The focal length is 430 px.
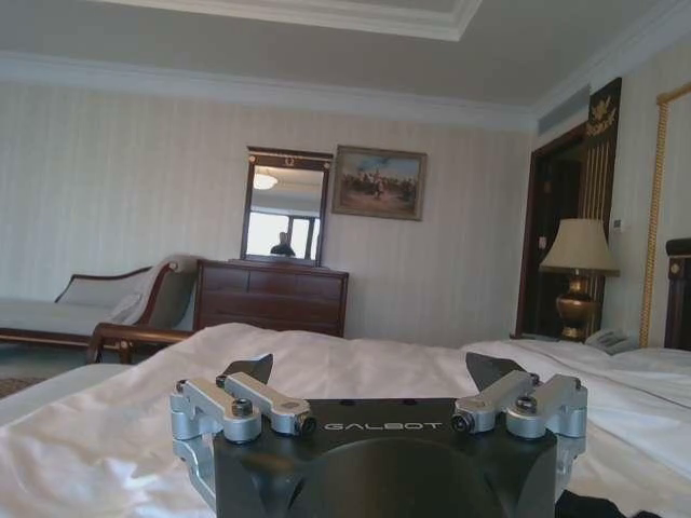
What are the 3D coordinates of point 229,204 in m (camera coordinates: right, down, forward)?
(-1.009, -0.511, 3.648)

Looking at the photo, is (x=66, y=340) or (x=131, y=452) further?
(x=66, y=340)

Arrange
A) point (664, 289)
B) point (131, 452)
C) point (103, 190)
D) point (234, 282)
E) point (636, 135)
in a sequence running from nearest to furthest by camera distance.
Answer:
point (131, 452) < point (664, 289) < point (636, 135) < point (234, 282) < point (103, 190)

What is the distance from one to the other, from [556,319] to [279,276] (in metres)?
2.258

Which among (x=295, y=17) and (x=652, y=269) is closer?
(x=652, y=269)

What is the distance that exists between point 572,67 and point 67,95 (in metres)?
4.022

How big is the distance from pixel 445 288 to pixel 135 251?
2.677 m

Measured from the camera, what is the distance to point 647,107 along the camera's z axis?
2358 millimetres

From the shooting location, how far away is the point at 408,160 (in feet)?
12.211

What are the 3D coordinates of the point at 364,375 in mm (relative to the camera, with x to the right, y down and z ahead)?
(46, 300, 1152)

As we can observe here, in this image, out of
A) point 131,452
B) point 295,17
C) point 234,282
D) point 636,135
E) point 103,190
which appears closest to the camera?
point 131,452

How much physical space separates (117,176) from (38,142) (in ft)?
2.338

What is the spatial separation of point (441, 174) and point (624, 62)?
1.515 m

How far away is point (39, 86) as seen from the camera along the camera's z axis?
11.759 ft

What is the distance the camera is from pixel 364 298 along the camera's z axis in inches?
145.55

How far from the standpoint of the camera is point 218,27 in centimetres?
287.2

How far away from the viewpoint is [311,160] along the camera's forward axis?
3.637m

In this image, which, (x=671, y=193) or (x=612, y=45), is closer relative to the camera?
(x=671, y=193)

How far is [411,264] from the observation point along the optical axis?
146.45 inches

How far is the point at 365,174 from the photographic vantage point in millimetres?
3702

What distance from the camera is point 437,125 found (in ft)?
12.271

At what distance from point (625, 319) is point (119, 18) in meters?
3.716

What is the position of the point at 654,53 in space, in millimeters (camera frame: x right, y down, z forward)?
(1699, -1165, 2341)
